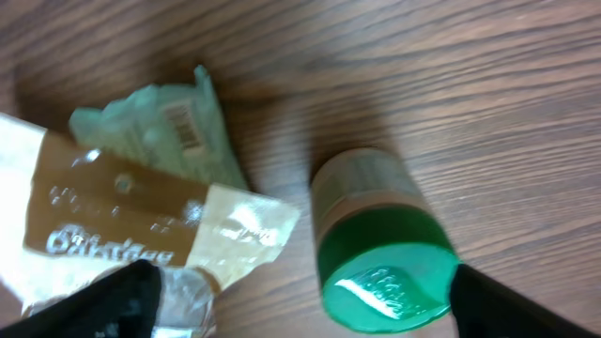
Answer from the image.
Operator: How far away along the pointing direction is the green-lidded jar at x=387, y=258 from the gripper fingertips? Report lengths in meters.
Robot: Estimated 0.026 meters.
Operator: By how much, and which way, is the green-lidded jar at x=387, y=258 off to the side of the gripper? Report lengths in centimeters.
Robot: From here, 3.6 centimeters right.
